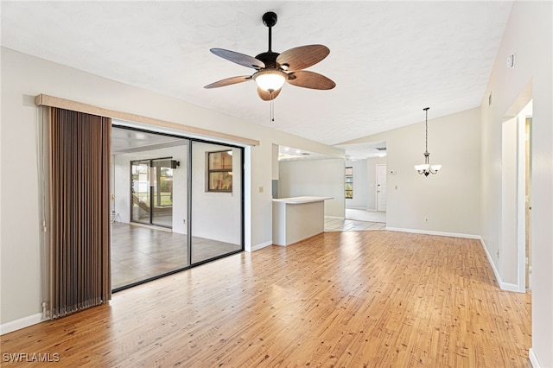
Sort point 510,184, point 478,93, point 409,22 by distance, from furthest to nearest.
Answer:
point 478,93, point 510,184, point 409,22

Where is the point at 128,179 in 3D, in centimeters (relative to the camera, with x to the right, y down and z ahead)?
(-209, -7, 376)

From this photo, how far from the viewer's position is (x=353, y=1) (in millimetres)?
2236

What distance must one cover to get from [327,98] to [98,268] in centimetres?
390

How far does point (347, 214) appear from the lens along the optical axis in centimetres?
1078

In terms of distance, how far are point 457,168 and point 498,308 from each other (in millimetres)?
4547

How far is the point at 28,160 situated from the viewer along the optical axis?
2.44 m

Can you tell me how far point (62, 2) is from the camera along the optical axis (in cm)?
191

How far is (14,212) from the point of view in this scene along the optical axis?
2361 mm

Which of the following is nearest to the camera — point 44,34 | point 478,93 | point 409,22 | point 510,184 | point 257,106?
point 44,34

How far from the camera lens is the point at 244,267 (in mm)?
4191

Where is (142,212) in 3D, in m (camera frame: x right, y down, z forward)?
(-2.03, 0.44, 4.02)

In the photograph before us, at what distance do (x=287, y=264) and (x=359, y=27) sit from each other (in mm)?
3381

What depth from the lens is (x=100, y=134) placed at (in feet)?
9.42

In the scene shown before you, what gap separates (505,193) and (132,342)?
4.35 meters

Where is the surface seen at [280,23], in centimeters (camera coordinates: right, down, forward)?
(4, -145, 240)

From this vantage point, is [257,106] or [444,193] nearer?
[257,106]

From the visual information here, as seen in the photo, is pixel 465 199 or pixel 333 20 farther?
pixel 465 199

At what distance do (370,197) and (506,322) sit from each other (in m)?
10.0

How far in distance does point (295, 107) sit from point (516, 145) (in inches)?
120

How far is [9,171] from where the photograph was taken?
233cm

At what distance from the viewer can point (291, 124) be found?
5.53 m

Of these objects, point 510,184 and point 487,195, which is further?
point 487,195
